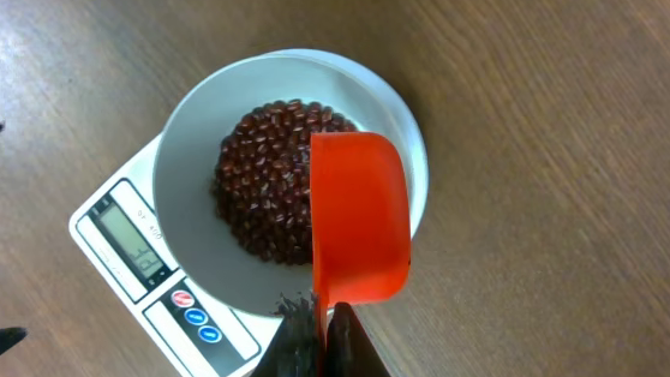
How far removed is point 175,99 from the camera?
0.859ft

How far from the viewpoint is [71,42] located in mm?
263

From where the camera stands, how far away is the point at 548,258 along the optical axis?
25.6 centimetres

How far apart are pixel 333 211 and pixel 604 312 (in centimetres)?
24.4

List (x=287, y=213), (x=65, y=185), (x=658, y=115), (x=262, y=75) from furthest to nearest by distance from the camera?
(x=65, y=185)
(x=658, y=115)
(x=287, y=213)
(x=262, y=75)

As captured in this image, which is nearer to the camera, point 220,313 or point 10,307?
point 220,313

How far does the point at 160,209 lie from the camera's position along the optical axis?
0.591ft

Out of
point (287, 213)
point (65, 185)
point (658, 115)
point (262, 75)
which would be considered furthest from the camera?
point (65, 185)

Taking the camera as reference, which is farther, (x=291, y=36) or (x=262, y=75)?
(x=291, y=36)

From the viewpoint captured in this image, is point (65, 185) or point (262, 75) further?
point (65, 185)

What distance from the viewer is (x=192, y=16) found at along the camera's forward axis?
257 mm

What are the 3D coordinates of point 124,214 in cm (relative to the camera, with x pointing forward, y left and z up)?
(24.9, 13.6, -1.7)

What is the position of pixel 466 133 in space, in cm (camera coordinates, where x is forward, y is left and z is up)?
(25.3, -8.5, 3.6)

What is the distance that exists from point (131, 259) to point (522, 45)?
0.289m

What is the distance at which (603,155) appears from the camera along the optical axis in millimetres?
249

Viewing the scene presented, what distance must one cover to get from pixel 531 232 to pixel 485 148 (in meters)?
0.062

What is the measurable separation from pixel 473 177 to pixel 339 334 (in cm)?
20.4

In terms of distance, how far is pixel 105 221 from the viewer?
0.252 metres

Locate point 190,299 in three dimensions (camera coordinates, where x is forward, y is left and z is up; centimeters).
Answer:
(25.1, 9.4, -7.2)

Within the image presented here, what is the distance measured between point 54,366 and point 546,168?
373mm

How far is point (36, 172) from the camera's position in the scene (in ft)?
0.893

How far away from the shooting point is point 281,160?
0.702 feet

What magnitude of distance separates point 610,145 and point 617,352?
13.5cm
